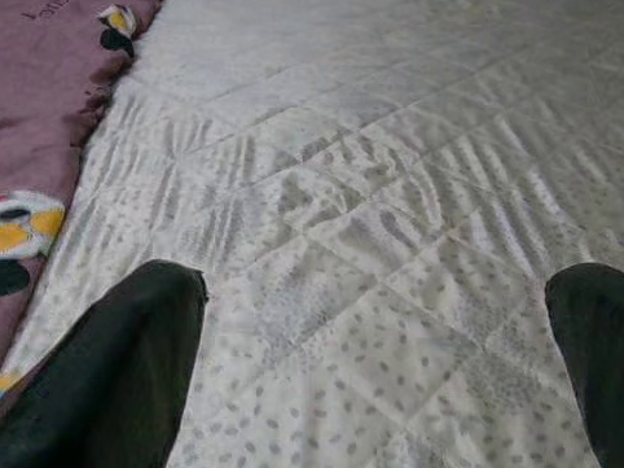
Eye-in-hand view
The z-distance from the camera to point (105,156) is 593 mm.
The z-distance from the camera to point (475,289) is 437 mm.
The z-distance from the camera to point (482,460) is 323 mm.
